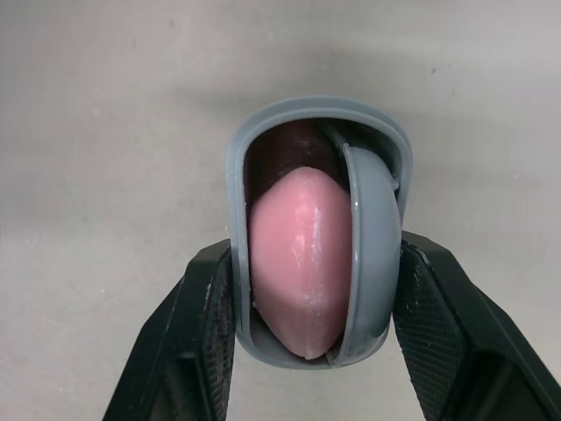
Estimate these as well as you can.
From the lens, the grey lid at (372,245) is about 2.7 inches away.
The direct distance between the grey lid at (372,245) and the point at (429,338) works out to 0.8 inches.
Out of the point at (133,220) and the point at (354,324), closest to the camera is the point at (354,324).
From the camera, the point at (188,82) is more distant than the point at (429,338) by 4.0 inches.
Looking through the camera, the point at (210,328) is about 2.5 inches away.
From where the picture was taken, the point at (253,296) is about 3.2 inches away.
